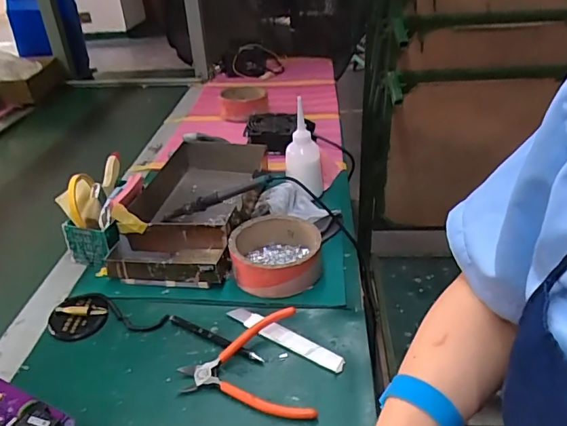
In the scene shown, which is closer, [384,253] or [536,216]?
[536,216]

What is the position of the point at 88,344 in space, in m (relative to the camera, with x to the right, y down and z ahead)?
(-0.232, 0.157, 0.549)

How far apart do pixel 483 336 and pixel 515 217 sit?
10.4cm

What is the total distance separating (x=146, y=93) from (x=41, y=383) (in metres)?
1.14

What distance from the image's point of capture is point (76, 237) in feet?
2.13

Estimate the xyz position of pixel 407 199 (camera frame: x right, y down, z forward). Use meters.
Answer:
(0.362, -0.039, 1.352)

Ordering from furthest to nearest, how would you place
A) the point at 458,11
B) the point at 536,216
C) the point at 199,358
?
the point at 458,11 → the point at 199,358 → the point at 536,216

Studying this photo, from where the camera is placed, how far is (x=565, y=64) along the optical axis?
1113 millimetres

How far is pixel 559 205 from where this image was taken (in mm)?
234

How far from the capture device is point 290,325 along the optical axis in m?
0.57

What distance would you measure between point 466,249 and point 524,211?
0.253 ft

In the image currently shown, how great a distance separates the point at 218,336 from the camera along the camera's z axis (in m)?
0.55

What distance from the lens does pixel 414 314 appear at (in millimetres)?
1332

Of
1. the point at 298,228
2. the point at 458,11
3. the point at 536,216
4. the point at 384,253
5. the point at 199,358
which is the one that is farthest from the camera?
the point at 384,253

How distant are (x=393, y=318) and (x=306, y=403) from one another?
0.90 meters

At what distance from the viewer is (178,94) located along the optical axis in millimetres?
1530

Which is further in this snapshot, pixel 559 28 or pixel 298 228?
pixel 559 28

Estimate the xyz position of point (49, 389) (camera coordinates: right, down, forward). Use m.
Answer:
(-0.249, 0.187, 0.491)

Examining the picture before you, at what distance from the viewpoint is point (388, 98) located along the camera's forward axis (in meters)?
1.19

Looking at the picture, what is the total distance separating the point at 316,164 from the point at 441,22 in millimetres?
542

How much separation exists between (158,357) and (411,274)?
3.610 ft

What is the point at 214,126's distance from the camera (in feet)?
3.77
